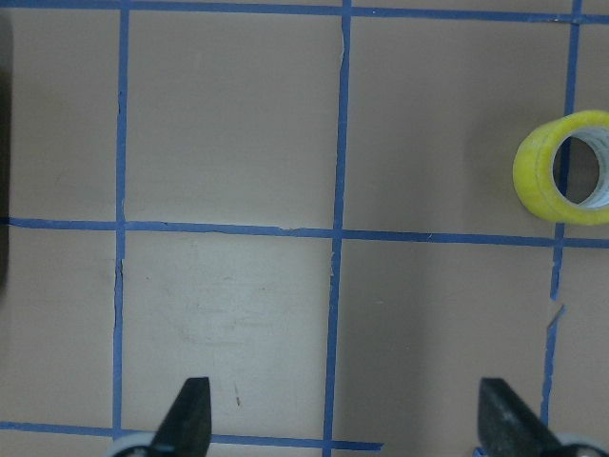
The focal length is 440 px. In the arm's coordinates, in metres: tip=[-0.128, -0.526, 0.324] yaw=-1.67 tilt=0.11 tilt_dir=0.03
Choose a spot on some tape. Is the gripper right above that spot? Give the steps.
Tape: pixel (536, 188)
Spot straight below the gripper: (325, 279)
Gap right in the image ≈ 0.210 m
Gap up in the image ≈ 0.091 m
Image right, in the arm's axes = (cos(yaw), sin(yaw)) = (cos(-1.67), sin(-1.67)) = (-0.099, -0.995)
Image up, in the arm's axes = (-sin(yaw), cos(yaw)) = (0.995, -0.099)
Move = gap right * image right + gap up * image up = 0.210 * (-0.099, -0.995) + 0.091 * (0.995, -0.099) = (0.070, -0.218) m
Target = tip + move = (-0.128, -0.526) + (0.070, -0.218) = (-0.058, -0.744) m
Distance to move = sqrt(0.070^2 + (-0.218)^2) = 0.229 m
Lined up (within 0.02 m)? 0.229 >= 0.02, so no
